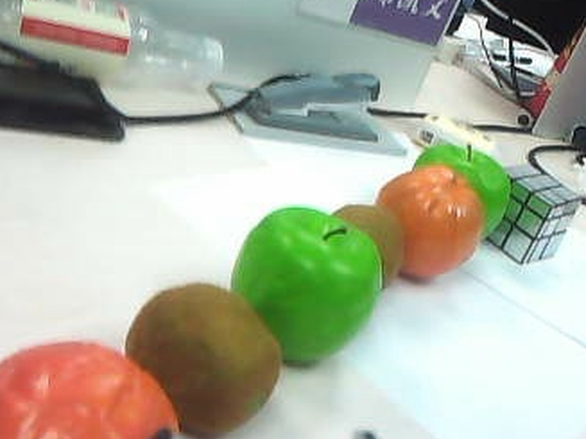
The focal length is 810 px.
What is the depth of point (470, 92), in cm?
111.0
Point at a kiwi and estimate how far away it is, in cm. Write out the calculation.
Location: (199, 339)
Endpoints: (160, 292), (253, 415)
Span in pixels = √((253 − 160)² + (415 − 292)²) = 154 px
Real span ≈ 6.9 cm
Distance from the camera = focal length × real span ÷ span in pixels = 810 × 6.9 ÷ 154 = 36.3 cm
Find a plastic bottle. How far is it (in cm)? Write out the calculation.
Location: (101, 36)
Endpoints: (90, 76), (113, 1)
Span in pixels = √((113 − 90)² + (76 − 1)²) = 78 px
Real span ≈ 6.3 cm
Distance from the camera = focal length × real span ÷ span in pixels = 810 × 6.3 ÷ 78 = 65.4 cm
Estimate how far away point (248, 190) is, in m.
0.600
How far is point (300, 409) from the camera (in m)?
0.410
